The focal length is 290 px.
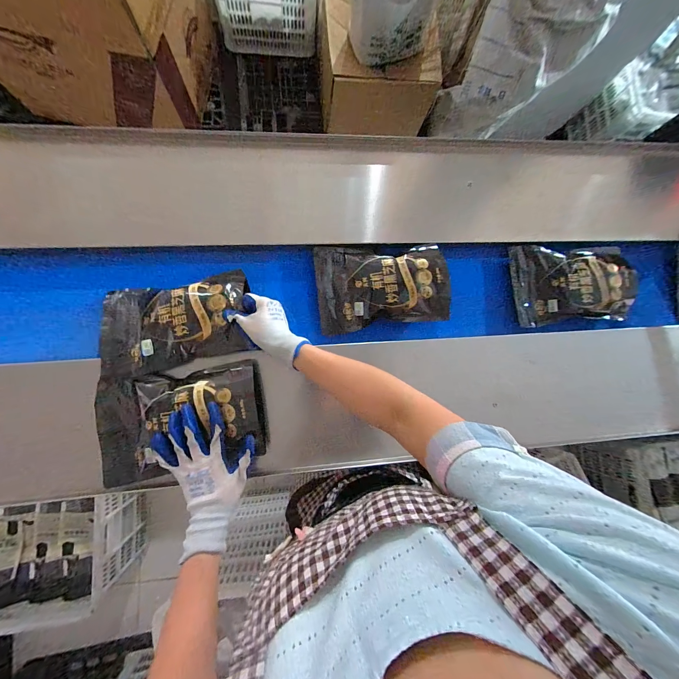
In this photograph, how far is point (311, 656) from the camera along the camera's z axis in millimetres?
191

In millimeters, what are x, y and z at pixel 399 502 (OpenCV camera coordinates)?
(52, 141, 253)

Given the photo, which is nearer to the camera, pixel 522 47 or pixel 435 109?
pixel 522 47

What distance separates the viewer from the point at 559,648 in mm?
141

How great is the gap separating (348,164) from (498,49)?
2.221 feet

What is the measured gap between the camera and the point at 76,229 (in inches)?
26.81

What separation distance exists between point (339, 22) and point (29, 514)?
6.458 feet

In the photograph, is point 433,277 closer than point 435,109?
Yes

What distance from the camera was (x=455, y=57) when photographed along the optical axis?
1094 mm

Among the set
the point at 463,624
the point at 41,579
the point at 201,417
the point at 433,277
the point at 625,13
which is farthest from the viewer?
the point at 625,13

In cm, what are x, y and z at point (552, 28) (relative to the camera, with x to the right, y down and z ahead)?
(56.7, -82.7, 77.5)

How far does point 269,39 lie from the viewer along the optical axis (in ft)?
4.010

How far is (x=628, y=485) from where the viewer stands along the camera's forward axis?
114.6cm

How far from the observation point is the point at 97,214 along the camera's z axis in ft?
2.249

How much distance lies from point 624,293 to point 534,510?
24.75 inches

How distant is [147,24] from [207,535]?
4.276ft

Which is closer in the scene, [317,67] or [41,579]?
[41,579]

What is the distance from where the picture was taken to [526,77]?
869 mm

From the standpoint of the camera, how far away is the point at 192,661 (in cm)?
32.4

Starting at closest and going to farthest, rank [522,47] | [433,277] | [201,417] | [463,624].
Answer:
[463,624], [201,417], [433,277], [522,47]

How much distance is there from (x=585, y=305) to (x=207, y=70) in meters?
1.555

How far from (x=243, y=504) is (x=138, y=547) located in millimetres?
418

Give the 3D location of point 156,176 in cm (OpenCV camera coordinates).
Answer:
(-42.3, -37.6, 67.3)
